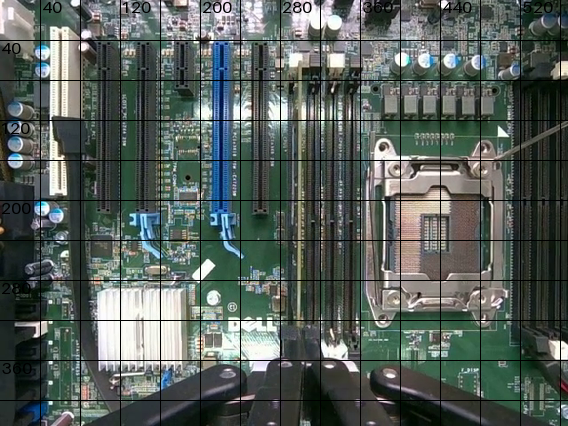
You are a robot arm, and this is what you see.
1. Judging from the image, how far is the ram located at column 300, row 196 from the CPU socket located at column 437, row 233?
Close to 7.8 cm.
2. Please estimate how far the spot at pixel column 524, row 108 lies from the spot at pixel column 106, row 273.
Close to 24.6 cm.
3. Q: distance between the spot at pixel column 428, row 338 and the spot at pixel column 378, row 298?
Roughly 3.7 cm.
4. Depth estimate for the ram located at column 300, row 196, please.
Around 18.6 cm.
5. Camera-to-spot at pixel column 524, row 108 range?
18.9 cm.
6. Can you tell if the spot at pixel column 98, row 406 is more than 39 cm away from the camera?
no
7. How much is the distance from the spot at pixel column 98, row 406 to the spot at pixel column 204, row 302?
roughly 8.3 cm
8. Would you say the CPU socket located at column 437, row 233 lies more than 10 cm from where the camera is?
yes
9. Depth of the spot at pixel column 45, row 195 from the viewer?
The depth is 18.5 cm.
